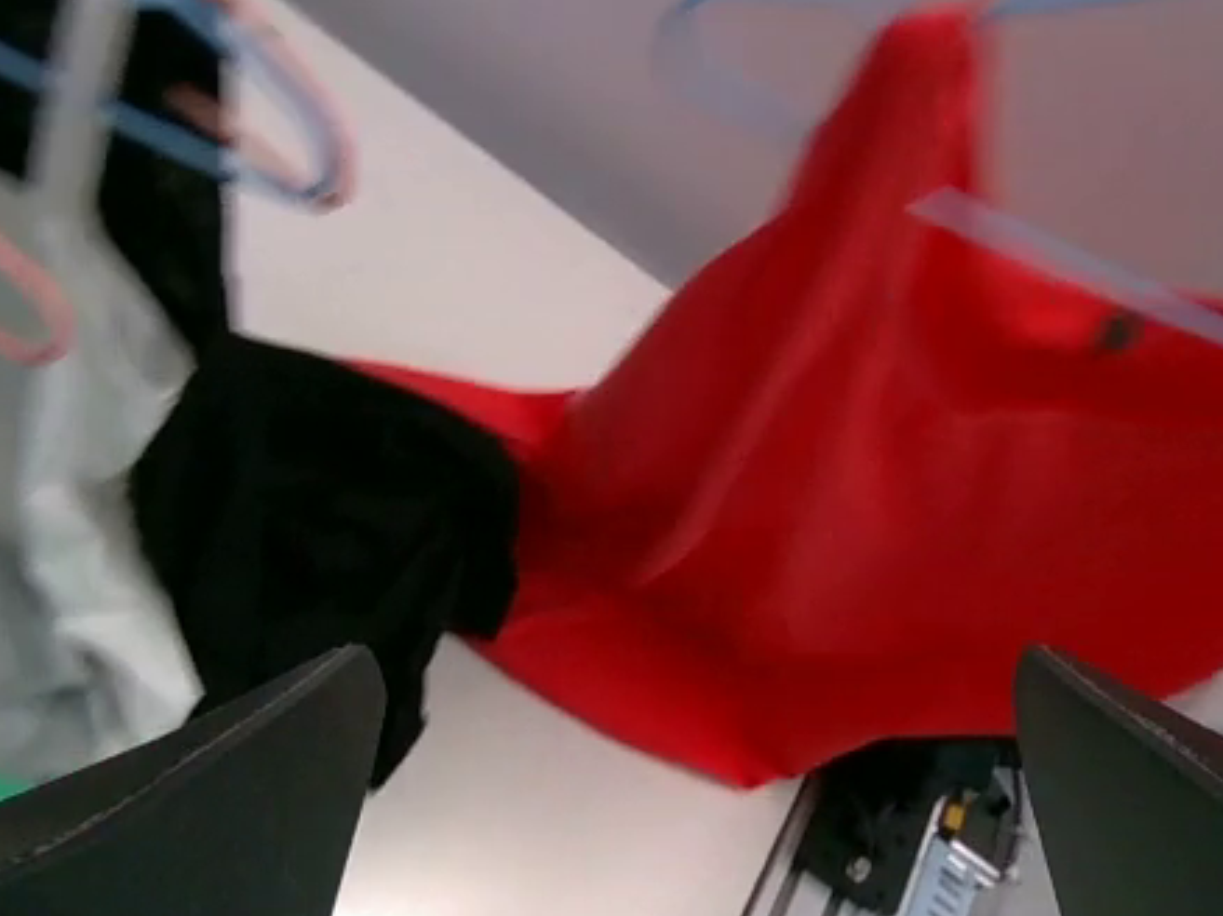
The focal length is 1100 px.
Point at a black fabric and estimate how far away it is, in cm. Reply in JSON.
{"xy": [316, 506], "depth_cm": 57.3}
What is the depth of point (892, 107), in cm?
29.6
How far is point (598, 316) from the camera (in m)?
0.801
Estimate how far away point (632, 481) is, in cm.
52.6
